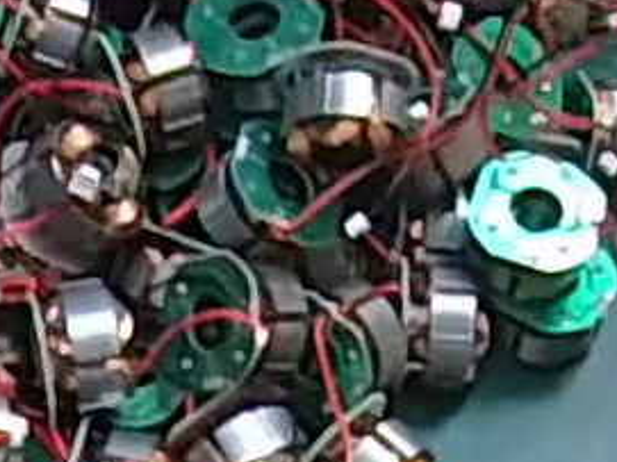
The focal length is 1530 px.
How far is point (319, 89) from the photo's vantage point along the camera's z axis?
0.34 meters

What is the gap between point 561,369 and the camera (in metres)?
0.39

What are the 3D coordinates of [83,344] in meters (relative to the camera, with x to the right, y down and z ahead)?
(-0.048, 0.024, 0.325)

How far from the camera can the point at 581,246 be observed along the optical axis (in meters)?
0.36

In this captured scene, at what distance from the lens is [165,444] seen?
33.9cm

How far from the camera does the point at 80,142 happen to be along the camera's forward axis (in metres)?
0.34

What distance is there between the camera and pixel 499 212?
0.36m

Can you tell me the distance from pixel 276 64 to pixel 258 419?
0.08 metres

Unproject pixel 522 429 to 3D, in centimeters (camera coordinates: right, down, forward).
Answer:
(5.3, 4.9, 37.6)

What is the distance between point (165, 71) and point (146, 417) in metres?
0.08

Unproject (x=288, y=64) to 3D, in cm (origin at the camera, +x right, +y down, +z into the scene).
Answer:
(-0.5, -3.8, 35.2)

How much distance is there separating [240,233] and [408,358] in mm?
50

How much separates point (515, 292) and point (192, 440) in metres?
0.09

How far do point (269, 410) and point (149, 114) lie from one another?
0.240 feet

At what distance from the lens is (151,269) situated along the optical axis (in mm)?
354

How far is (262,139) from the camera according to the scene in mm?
351

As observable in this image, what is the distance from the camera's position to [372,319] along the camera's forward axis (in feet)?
1.15
